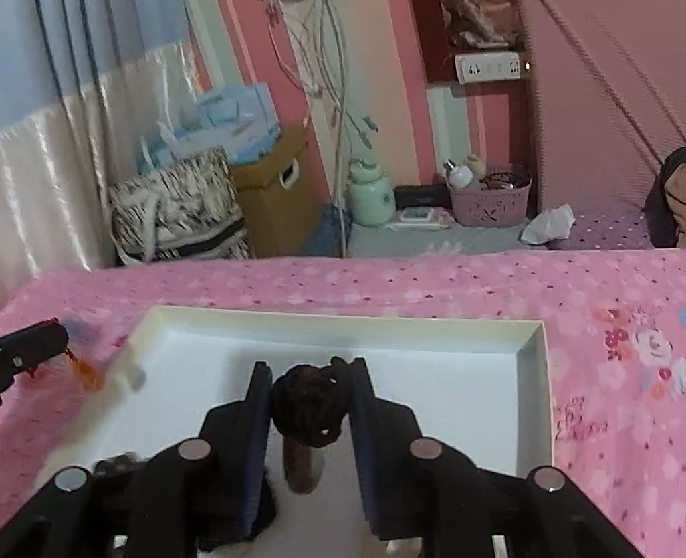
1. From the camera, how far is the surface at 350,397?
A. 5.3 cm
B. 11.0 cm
B
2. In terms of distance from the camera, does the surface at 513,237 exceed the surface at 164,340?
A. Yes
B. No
A
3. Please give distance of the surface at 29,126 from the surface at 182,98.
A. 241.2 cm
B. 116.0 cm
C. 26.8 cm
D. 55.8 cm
D
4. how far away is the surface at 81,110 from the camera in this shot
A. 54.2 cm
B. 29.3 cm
A
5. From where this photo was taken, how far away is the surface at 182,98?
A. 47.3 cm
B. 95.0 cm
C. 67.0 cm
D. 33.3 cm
B
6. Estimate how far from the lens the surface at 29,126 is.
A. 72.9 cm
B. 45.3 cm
B
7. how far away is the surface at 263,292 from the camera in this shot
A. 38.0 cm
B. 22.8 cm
A
